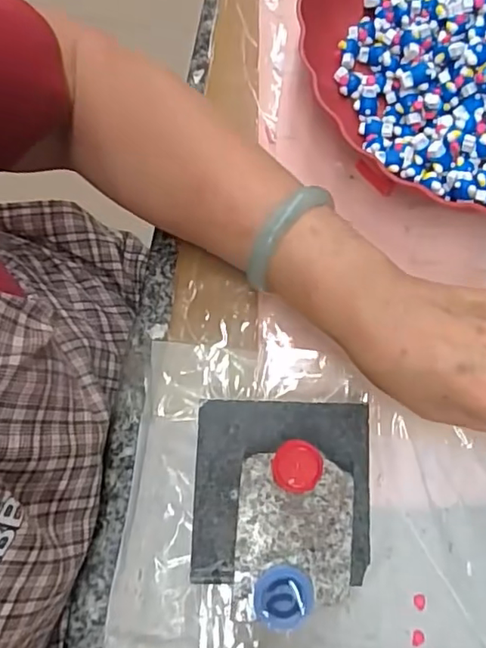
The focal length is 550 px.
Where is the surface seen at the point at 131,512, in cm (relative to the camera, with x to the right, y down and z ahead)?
(-6.3, 11.1, 33.5)

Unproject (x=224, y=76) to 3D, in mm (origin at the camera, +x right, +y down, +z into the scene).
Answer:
(-10, -173, 383)

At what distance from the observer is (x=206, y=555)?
0.30 meters

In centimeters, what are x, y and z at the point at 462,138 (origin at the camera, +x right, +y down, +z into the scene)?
(13.4, -11.2, 31.7)

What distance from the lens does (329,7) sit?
1.174 feet

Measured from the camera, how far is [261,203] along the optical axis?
0.933ft

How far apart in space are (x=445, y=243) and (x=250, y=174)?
148 millimetres

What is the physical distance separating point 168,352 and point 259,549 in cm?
12.8

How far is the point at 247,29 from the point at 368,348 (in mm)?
257

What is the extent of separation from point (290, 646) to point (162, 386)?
165mm

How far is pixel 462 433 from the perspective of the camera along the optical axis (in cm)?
32.3

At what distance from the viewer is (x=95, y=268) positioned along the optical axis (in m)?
0.43

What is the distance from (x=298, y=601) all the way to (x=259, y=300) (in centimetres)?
17.2

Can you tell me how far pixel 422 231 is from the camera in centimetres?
35.2

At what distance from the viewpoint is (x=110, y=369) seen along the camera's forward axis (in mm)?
366

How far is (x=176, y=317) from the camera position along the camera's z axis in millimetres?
351

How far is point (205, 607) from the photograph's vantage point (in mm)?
316
